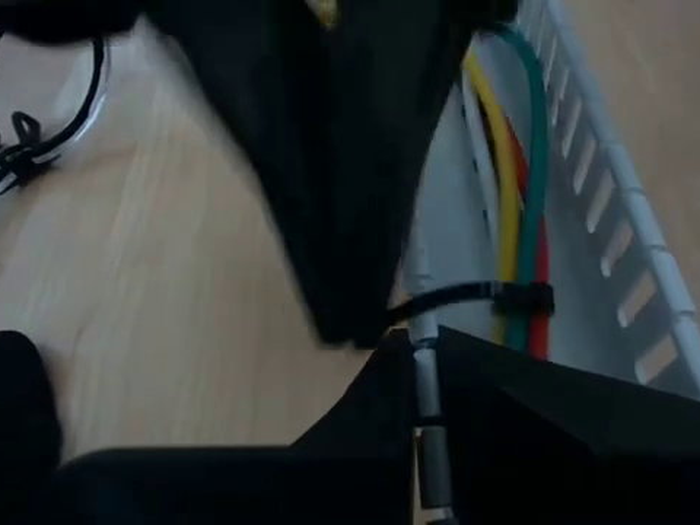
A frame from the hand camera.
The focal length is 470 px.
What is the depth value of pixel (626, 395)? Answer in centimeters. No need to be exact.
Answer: about 6 centimeters
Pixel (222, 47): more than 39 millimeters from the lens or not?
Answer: yes
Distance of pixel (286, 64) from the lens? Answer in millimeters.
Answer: about 84 millimeters
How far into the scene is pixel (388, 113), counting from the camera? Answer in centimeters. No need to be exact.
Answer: about 8 centimeters
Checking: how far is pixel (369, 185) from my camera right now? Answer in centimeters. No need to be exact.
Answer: about 9 centimeters
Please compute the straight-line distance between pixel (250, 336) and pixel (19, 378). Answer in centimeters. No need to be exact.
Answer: about 8 centimeters
